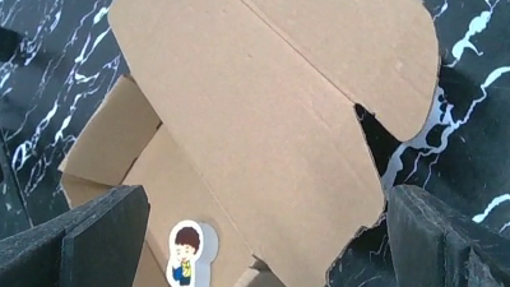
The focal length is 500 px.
Q1. How far ahead, along the approach direction, is the cardboard located at (255, 37) from the gripper fingers, in centimeters?
A1. Approx. 12.2 centimetres

Q2. I'm aiming for the small eraser located at (193, 239): left or right from here?
A2. Left

Q3. The small eraser located at (193, 239) — how far ahead of the fingertips along the approach axis, in centimeters?
A3. Approx. 7.4 centimetres

